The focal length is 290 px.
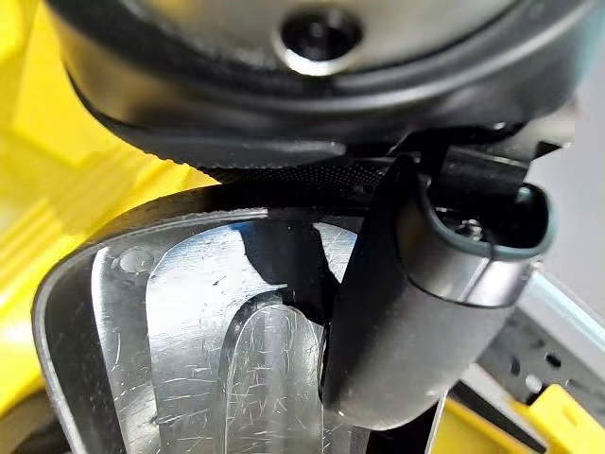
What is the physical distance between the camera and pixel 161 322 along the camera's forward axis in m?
0.122

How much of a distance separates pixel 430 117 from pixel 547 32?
0.018 meters

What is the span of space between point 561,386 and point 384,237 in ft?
0.850

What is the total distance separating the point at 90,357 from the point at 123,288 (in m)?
0.031

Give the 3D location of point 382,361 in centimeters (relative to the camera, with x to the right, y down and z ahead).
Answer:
(1.7, 3.2, 7.5)

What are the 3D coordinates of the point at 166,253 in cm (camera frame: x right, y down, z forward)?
(-5.9, 0.6, 11.3)

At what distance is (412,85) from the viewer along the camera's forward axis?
4.6cm

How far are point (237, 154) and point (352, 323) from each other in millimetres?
52

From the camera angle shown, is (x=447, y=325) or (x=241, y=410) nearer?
(x=447, y=325)

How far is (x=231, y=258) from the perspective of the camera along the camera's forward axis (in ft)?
0.382

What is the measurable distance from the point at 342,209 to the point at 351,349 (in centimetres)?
4.1

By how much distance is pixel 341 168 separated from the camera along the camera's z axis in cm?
8.3

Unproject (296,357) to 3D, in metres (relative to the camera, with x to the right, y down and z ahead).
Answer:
(-0.009, 0.055, 0.131)

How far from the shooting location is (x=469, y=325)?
0.061 meters

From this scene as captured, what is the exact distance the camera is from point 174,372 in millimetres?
129

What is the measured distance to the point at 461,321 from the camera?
6.0 centimetres

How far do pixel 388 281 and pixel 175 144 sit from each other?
53 mm

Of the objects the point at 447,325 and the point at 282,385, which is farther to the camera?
the point at 282,385

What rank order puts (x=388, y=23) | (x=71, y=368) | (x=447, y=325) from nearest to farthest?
(x=388, y=23) < (x=447, y=325) < (x=71, y=368)

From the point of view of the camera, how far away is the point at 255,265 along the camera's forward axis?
0.386 ft

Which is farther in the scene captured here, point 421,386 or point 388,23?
point 421,386

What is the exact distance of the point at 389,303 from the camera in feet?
0.210

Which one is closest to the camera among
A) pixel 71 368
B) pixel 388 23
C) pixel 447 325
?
pixel 388 23
